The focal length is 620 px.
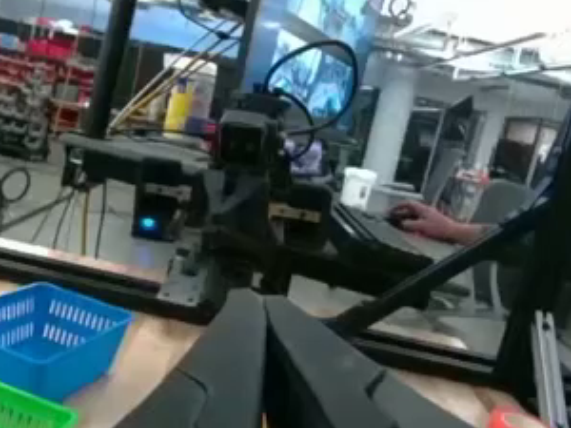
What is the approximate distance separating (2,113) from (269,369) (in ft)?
14.193

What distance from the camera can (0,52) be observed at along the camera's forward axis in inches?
153.21

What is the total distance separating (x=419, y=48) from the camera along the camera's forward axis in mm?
4332

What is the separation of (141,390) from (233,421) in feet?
1.737

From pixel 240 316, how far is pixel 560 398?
0.746 meters

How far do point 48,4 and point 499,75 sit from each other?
10.506 ft

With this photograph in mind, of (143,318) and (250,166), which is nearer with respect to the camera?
(250,166)

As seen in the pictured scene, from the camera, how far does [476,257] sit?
0.808 metres

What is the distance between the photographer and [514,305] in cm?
79.9

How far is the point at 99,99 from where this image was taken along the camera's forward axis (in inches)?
43.61

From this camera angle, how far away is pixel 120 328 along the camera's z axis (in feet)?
1.820

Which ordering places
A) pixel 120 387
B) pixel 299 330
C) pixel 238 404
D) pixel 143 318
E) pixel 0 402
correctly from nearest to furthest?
pixel 238 404
pixel 299 330
pixel 0 402
pixel 120 387
pixel 143 318

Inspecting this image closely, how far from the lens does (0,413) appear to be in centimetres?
38.8

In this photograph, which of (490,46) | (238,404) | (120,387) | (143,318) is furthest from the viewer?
(490,46)

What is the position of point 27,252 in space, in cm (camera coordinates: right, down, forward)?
(-35.5, 5.2, 80.9)

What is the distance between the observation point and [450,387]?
0.782 m

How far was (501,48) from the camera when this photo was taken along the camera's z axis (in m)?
4.280

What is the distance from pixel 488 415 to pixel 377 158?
140.46 inches

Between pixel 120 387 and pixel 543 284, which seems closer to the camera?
pixel 120 387

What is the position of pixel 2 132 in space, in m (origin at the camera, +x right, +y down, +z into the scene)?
(-1.904, -0.553, 3.937)

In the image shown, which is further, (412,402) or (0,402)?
(0,402)

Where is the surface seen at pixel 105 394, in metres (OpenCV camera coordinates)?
(-0.162, 0.162, 0.535)

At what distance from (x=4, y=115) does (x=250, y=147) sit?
3879 millimetres
